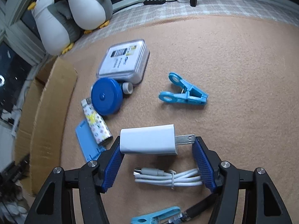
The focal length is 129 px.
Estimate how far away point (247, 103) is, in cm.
12.1
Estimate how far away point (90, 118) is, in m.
0.160
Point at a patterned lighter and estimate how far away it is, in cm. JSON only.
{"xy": [96, 121], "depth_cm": 15.7}
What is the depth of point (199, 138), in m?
0.107
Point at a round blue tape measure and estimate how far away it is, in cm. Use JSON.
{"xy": [107, 96], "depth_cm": 15.4}
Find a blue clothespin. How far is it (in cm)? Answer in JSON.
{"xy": [183, 93], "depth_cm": 13.3}
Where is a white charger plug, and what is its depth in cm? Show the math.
Pixel: (147, 142)
Edge pixels: (156, 126), (157, 154)
Apparent size = sqrt((157 - 156)^2 + (154 - 126)^2) = 28 px
Physical size: about 2.3 cm
Distance = focal length * physical size / apparent size = 129 * 2.3 / 28 = 10.6 cm
